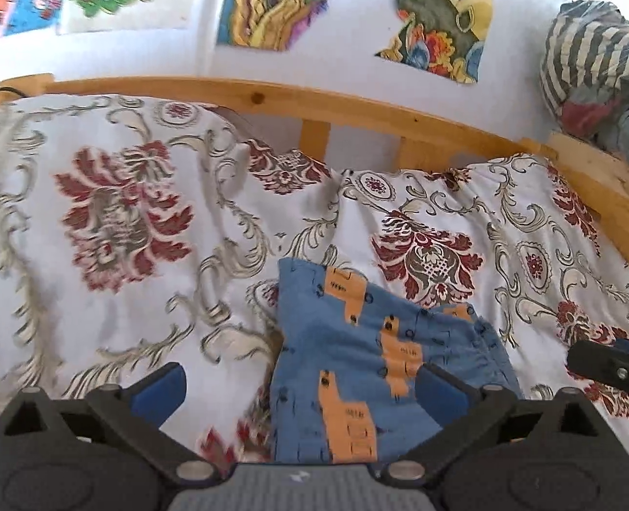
The wooden bed rail located at x=346, y=107 lies at roughly 596 millimeters from the camera.
Along the camera's viewing axis, the flowered bedspread located at x=113, y=243 is 311 millimeters out.
Of the surface at x=79, y=346 and the surface at x=447, y=499, the lower depth value goes to the surface at x=447, y=499.
